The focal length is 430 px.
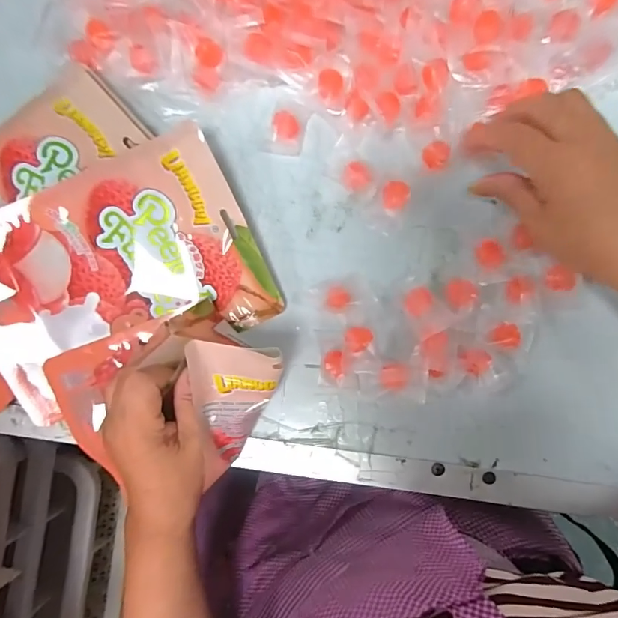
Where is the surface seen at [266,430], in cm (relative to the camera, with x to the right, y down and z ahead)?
(-3.3, 9.8, 33.6)

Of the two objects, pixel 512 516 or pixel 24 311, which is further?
pixel 24 311

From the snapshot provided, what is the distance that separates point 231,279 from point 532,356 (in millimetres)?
242

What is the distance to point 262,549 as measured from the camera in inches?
14.86

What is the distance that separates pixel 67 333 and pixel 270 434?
0.581 feet

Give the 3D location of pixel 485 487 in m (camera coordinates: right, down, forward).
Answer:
(0.137, 0.138, 0.306)

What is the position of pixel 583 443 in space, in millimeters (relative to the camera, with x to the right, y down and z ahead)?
(211, 104, 302)

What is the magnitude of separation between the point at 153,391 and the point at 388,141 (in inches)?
10.23

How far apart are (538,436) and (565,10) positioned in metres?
0.328

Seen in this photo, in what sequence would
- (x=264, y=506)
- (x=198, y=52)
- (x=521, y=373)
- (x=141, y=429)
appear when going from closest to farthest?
(x=141, y=429), (x=521, y=373), (x=198, y=52), (x=264, y=506)

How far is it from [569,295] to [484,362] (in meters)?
0.084

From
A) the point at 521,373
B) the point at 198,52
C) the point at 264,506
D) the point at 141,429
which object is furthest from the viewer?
the point at 264,506

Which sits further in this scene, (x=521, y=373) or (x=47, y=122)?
(x=47, y=122)

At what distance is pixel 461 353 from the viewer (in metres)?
0.307

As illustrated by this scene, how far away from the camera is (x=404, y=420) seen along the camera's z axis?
0.325 m

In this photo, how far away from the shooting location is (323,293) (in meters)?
0.339

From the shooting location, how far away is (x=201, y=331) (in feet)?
1.014

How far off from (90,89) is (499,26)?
0.316 m

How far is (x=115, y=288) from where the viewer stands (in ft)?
1.138

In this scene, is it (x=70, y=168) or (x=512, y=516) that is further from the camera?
(x=70, y=168)

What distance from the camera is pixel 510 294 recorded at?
0.308 m

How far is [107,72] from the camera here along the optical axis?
37.3cm

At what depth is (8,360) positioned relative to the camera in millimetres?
342
